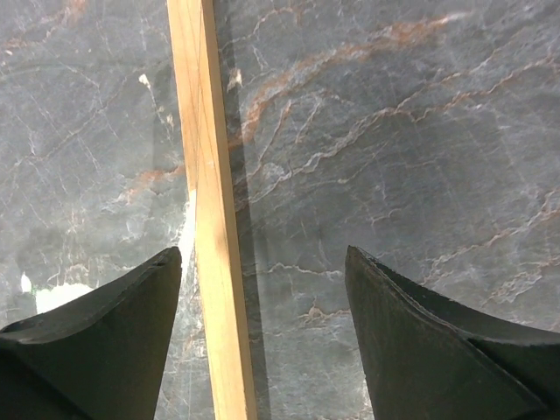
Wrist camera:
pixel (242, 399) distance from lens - 18.7 cm
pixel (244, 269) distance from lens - 18.6 cm
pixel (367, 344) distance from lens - 11.8 cm
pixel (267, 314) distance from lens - 18.6 cm
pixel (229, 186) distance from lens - 18.3 cm
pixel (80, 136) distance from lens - 19.8 cm
